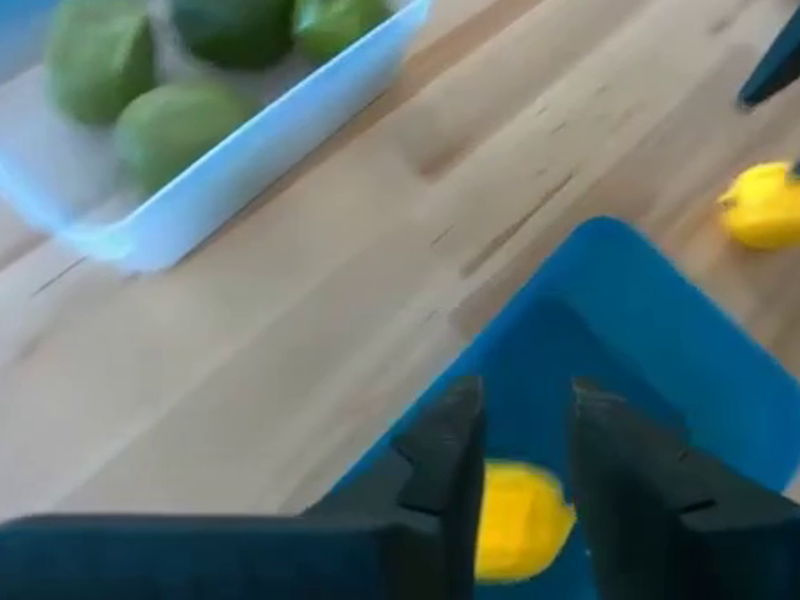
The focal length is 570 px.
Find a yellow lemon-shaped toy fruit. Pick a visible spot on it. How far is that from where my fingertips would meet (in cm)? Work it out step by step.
Where the fingertips would meet: pixel (530, 403), depth ≈ 11.0 cm
Yellow lemon-shaped toy fruit: pixel (527, 512), depth ≈ 20.4 cm
Ahead = object depth − fingertip depth = 20.4 − 11.0 = 9.4 cm
Right of the fingertips ≈ 0.8 cm
Down from the fingertips ≈ 5.6 cm
Straight-line distance = √(ahead² + right² + down²) = √(9.4² + 0.8² + 5.6²) = 11.0 cm
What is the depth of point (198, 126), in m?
0.221
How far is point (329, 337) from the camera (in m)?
0.254
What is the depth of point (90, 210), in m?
0.243
